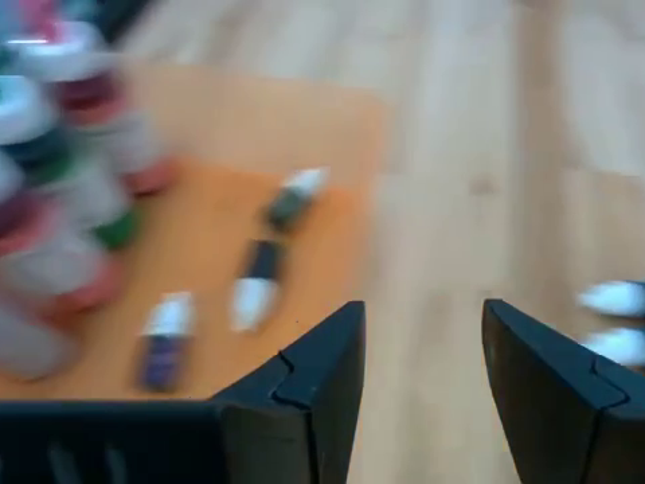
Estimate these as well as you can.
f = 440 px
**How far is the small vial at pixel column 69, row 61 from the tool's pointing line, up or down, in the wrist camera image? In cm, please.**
up by 6.8

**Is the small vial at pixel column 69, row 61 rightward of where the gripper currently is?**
No

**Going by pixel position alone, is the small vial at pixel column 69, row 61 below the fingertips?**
No

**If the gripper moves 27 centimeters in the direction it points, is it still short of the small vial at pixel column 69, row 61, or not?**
No

